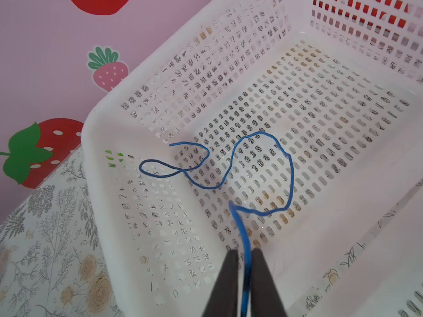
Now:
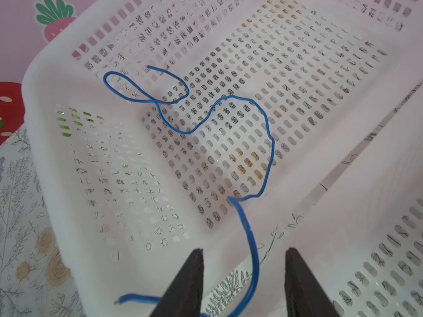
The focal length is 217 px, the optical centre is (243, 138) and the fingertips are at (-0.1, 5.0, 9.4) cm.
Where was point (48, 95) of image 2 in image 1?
[101, 141]
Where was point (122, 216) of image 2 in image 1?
[158, 248]
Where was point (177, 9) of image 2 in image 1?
[210, 60]
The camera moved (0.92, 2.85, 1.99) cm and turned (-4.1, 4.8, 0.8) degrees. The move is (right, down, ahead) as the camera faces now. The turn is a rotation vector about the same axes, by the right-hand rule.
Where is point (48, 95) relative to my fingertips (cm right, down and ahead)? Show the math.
Same point in image 1: (101, 141)
Lens distortion: small
Corrected for the turn = (101, 141) rotated by (4.1, -4.8, -0.8) degrees = (73, 127)
Shift in y = 127 - 95 = 32 px
Pixels from centre = 127 - 138 = -11 px
Depth = (focal length · move down - pixels from centre · move ahead) / shift = (217 · 2.85 - (-11) · 1.99) / 32 = (618.45 - (-21.89)) / 32 = 640.34 / 32 = 20.0 cm
Right of the camera ≈ -18.0 cm
Down from the camera ≈ -3.7 cm
From the fingertips = (right, down, depth) - fingertips = (-18.0, -3.7, 20.0) - (-0.1, 5.0, 9.4) = (-17.9, -8.7, 10.6) cm
Would the fingertips close on that exact spot? no
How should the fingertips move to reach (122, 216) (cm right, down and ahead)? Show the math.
Same point in image 1: (158, 248)
Lens distortion: small, but non-square pixels can throw off triangulation
Estimated depth ≈ 16.8 cm
Right of the camera ≈ -9.4 cm
Down from the camera ≈ 5.7 cm
From the fingertips = (right, down, depth) - fingertips = (-9.4, 5.7, 16.8) - (-0.1, 5.0, 9.4) = (-9.3, 0.7, 7.4) cm
Would the fingertips close on that exact spot? no
